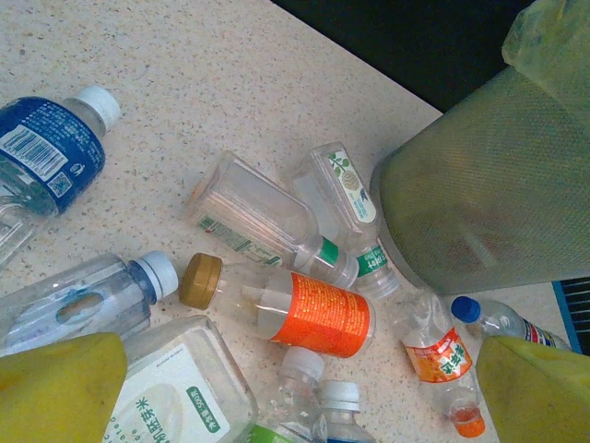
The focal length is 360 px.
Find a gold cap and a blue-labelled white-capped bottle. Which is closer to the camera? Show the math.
Gold cap: pixel (199, 281), depth ≈ 24.9 cm
Blue-labelled white-capped bottle: pixel (52, 152), depth ≈ 20.4 cm
Depths: 20.4 < 24.9
Closer: blue-labelled white-capped bottle
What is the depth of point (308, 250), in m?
0.306
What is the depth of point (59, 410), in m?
0.070
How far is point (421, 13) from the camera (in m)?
0.513
